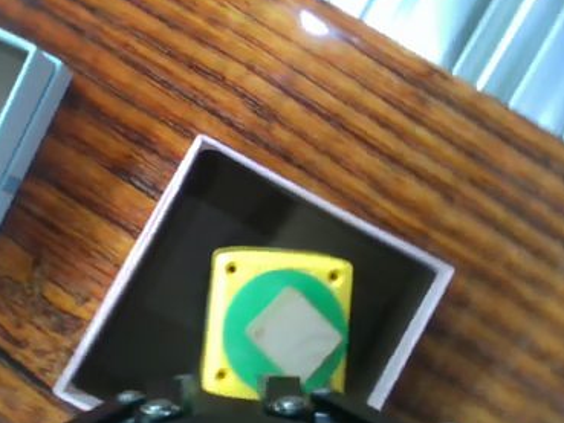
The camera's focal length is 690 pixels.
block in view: Y
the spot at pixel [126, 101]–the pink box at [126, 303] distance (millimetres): 121
